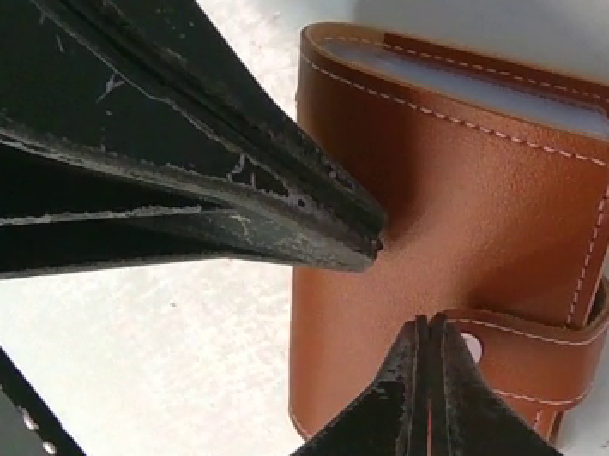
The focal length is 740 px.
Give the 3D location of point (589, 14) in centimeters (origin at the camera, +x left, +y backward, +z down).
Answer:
(-5.5, -13.8, -4.2)

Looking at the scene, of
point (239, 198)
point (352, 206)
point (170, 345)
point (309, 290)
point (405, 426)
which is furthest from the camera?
point (170, 345)

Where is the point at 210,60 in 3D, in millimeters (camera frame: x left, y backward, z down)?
(13, -116, -25)

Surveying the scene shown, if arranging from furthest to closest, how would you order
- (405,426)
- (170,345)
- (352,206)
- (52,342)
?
(52,342), (170,345), (352,206), (405,426)

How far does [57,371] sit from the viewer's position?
29.5 cm

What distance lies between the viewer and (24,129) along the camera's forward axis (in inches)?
3.65

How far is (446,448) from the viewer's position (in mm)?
82

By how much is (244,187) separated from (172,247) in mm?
35

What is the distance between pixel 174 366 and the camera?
0.841 feet

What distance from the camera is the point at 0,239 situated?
14.4 centimetres

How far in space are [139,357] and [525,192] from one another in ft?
0.56

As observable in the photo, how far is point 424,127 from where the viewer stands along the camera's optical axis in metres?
0.14

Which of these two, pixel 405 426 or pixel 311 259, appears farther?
pixel 311 259

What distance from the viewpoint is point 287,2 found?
174 mm

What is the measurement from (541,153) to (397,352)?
0.04 meters

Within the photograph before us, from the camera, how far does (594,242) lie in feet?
0.42

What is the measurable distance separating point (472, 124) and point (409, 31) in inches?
1.49

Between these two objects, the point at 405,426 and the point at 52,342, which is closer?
the point at 405,426

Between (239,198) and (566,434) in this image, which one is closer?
(239,198)

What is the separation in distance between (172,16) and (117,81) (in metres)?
0.01

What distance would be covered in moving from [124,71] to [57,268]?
0.182 ft

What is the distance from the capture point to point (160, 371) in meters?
0.26

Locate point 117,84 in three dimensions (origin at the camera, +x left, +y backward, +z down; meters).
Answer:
(0.024, -0.102, -0.019)
